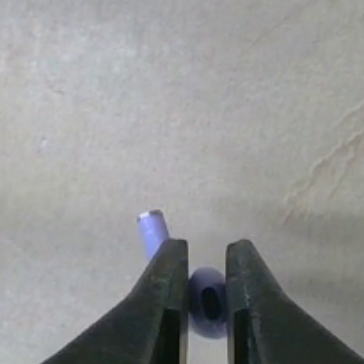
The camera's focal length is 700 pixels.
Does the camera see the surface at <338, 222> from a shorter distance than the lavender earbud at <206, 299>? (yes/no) No
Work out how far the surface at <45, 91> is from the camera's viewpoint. 194 millimeters
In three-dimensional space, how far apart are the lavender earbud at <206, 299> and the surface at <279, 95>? 61 millimeters
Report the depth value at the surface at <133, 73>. 187 millimeters
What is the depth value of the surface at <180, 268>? 125 millimeters
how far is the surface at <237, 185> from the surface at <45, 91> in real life 59 millimeters
